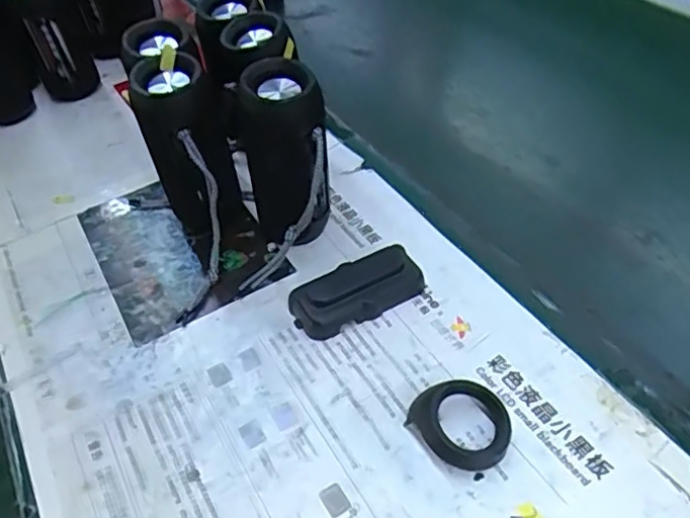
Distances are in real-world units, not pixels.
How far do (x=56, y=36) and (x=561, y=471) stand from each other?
68.0cm

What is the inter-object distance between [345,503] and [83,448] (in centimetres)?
19.2

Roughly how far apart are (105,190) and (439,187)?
0.339m

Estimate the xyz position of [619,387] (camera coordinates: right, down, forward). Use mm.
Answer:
(190, 89, 435)

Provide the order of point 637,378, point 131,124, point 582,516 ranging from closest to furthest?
point 582,516 < point 637,378 < point 131,124

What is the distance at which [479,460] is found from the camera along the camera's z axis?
400 millimetres

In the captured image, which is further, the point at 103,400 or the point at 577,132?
the point at 577,132

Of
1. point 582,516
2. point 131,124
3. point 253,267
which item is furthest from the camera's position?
point 131,124

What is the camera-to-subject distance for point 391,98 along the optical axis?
1005mm

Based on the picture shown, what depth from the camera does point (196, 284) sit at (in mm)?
541

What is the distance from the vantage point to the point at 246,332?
501mm

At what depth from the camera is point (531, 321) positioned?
0.483 meters

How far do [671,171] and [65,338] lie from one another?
1.035 meters

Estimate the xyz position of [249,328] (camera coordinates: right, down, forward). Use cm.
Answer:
(-7.7, 5.6, 50.4)

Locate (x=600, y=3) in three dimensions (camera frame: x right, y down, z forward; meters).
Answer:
(0.394, -0.394, 0.971)

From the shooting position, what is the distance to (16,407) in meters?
0.474

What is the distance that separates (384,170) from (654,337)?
0.286m

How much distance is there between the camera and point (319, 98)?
1.529ft

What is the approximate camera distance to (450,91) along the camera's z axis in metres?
1.069

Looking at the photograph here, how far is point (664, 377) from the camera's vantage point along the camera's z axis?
1.497 feet

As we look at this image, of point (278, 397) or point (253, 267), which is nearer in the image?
point (278, 397)

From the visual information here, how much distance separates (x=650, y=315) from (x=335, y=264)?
0.250 meters

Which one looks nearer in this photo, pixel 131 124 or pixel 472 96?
pixel 131 124
